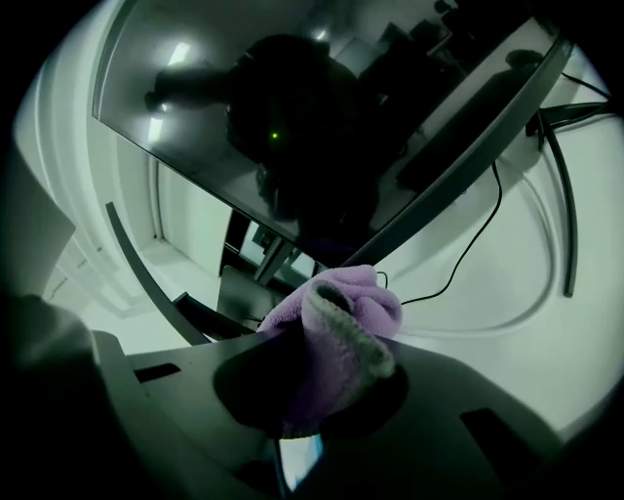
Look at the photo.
how far is the spot at (258, 292) from the spot at (273, 240) in real life
Round it. about 44 centimeters
how far is the spot at (448, 219) from the spot at (256, 284) in real life
Round it. about 47 centimeters
how far is the spot at (440, 280) from the spot at (233, 288) in real life
Round it. about 50 centimeters
Which is closer to the camera if you compare the spot at (256, 284) and the spot at (448, 219)? the spot at (448, 219)
Could you estimate how far the spot at (233, 288) is from the camera? Round it. about 42 centimeters
Guess how far the spot at (452, 259) is from the lens. Round it. about 16 centimeters
What depth does the camera see the spot at (273, 240) at? Round it. about 82 centimeters
